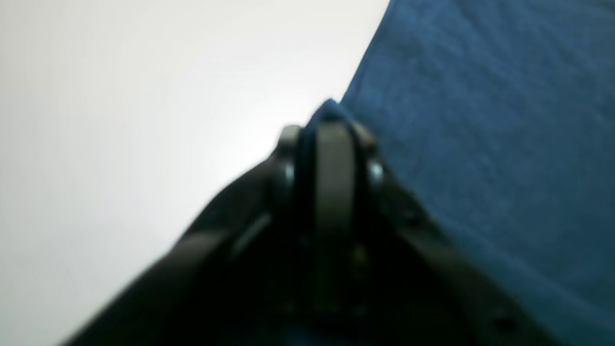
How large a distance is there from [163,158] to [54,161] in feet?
0.147

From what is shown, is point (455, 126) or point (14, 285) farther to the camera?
point (455, 126)

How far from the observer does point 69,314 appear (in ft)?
0.559

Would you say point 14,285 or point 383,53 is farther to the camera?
point 383,53

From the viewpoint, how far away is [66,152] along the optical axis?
0.195 metres

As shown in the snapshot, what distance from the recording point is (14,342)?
163 mm

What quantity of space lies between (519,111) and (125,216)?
21.7 centimetres

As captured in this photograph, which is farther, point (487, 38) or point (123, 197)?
point (487, 38)

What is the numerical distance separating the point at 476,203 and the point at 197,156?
0.460ft

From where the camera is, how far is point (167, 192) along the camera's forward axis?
0.197 metres

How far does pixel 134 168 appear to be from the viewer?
198mm

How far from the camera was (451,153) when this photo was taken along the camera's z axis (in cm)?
23.1

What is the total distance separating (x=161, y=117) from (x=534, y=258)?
0.196 meters

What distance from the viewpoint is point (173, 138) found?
20.8cm

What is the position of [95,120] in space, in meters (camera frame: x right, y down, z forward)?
(-0.097, -0.024, 0.204)

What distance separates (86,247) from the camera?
182 millimetres

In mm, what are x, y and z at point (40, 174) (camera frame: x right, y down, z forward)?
(-114, 1, 189)

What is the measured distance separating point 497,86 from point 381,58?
0.234 feet

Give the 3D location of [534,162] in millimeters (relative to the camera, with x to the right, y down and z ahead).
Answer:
(125, -6, 240)

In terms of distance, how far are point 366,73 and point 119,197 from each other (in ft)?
0.461

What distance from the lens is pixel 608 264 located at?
22.3 centimetres
